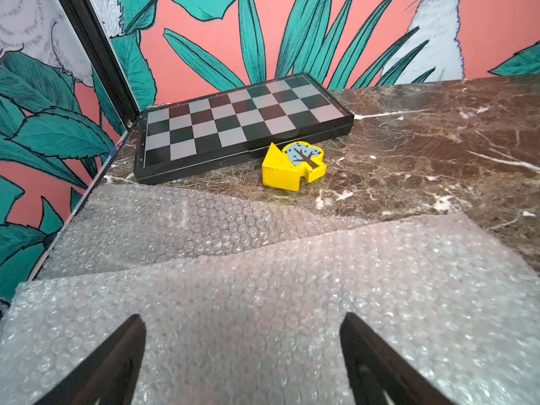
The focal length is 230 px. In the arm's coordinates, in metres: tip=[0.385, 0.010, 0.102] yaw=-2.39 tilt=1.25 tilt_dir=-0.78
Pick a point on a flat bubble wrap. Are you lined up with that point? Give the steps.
Flat bubble wrap: at (238, 267)
Spot straight below the gripper: (254, 365)
Offset right in the image ≈ -0.010 m
Offset up in the image ≈ 0.065 m
Image right, in the arm's axes = (cos(yaw), sin(yaw)) = (cos(-2.39), sin(-2.39)) = (-0.731, -0.683)
Image up, in the arm's axes = (-sin(yaw), cos(yaw)) = (0.683, -0.731)
Move = offset right × image right + offset up × image up = -0.010 × (-0.731, -0.683) + 0.065 × (0.683, -0.731) = (0.052, -0.041) m
New position = tip + move = (0.385, 0.010) + (0.052, -0.041) = (0.437, -0.031) m
Length of the move = √(0.052² + (-0.041)²) = 0.066 m
Lined up (within 0.02 m)? 0.066 ≥ 0.02, so no
